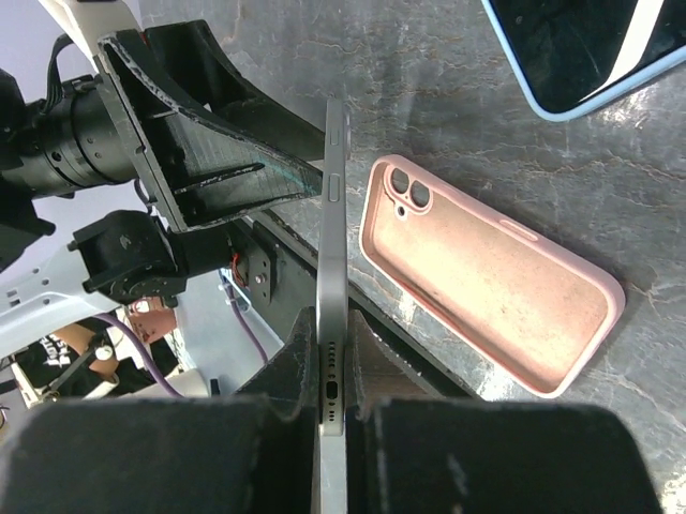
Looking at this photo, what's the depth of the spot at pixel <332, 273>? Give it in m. 0.105
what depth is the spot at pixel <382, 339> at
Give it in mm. 321
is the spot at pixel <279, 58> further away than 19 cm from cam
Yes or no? yes
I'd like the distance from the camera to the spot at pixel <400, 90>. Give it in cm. 23.7
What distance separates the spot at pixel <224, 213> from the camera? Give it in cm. 23.7
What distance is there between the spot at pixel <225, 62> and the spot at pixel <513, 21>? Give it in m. 0.179
